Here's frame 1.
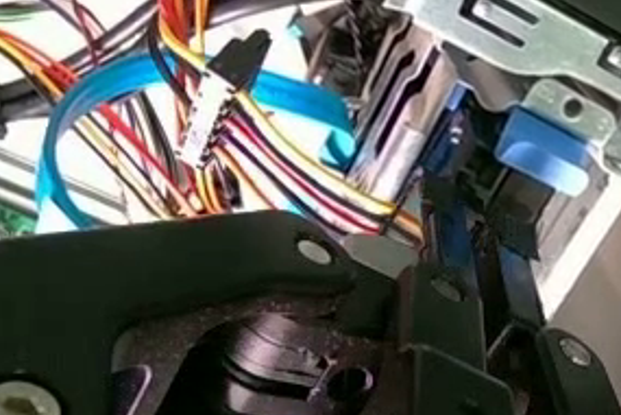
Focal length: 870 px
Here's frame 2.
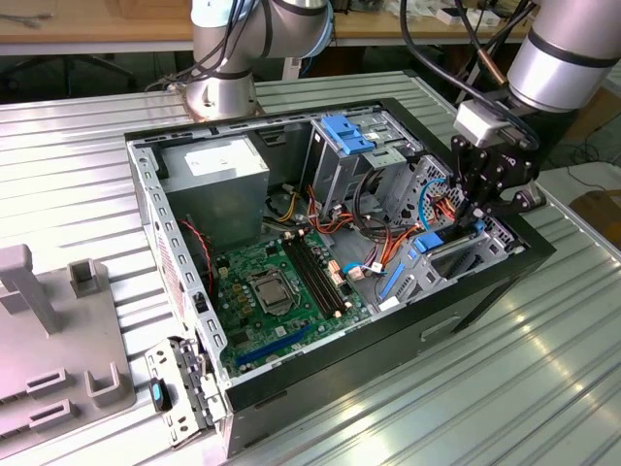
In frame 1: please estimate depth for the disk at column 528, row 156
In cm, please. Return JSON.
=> {"result_cm": 15.8}
